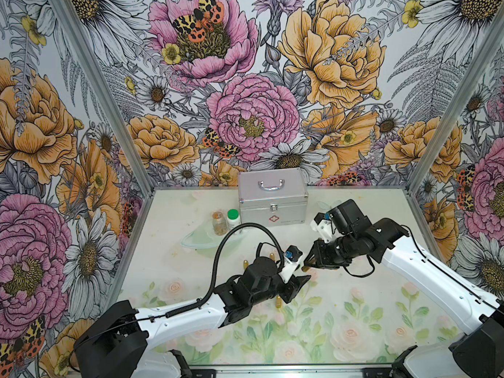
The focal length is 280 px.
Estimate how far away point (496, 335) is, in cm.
40.0
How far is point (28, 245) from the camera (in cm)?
64.8
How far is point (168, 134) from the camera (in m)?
1.07
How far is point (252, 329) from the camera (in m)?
0.85
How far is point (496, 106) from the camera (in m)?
0.82
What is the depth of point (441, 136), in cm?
105.3
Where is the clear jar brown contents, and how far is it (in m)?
(219, 223), 1.038 m
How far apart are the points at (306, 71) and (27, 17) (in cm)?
72.7
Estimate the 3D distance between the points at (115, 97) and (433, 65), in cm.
105.7
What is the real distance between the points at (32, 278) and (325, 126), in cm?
99.1
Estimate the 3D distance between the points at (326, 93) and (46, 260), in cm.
96.1
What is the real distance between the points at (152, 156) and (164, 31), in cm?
48.7
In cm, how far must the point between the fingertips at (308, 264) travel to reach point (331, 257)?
11.2
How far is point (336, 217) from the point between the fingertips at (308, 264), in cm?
19.8
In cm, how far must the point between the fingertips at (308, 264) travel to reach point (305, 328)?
22.9
